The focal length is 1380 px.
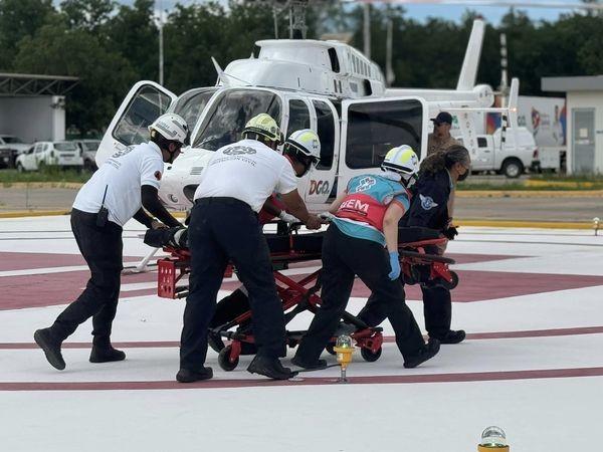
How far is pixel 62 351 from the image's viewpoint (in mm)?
11258

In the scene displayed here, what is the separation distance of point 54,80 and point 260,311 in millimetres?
60308

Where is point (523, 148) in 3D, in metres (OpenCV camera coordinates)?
(8.34, -2.93, 52.12)

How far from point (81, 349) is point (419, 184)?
311 centimetres

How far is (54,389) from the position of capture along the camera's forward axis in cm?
943

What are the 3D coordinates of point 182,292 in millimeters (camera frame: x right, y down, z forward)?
(-935, 525, 10867)

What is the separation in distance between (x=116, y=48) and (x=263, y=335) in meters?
66.7

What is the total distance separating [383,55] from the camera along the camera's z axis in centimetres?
6222

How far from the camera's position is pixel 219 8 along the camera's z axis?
239ft

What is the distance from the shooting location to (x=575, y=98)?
46438 millimetres

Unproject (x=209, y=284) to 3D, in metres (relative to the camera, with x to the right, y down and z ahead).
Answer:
(-0.65, 0.42, 9.82)

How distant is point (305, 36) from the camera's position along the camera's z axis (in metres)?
25.9

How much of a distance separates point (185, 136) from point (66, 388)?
2322 mm

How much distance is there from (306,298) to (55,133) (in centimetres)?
6101

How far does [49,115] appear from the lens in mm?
71375

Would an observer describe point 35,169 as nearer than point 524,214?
No

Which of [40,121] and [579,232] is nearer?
[579,232]

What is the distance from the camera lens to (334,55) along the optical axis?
21.7m

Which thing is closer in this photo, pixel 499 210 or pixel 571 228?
pixel 571 228

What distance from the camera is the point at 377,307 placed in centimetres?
1077

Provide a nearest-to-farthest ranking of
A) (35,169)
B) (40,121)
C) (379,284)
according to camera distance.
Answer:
1. (379,284)
2. (35,169)
3. (40,121)

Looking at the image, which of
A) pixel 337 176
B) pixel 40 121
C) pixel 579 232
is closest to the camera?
pixel 337 176

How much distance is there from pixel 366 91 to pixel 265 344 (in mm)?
13458
